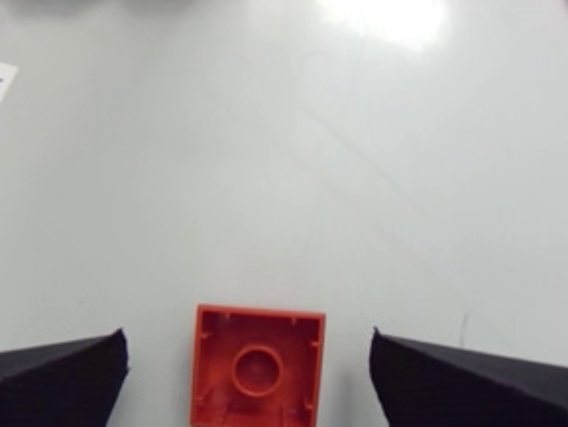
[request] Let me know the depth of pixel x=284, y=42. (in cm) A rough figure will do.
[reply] Approximately 14 cm.
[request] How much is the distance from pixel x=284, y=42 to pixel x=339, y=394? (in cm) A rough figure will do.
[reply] Estimated: 11 cm.
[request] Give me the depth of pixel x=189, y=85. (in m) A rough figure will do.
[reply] I'd estimate 0.14 m.
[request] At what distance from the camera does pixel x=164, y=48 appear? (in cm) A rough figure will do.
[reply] That's 14 cm.
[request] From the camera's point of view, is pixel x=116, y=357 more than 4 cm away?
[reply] Yes
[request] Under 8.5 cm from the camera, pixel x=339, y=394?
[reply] No
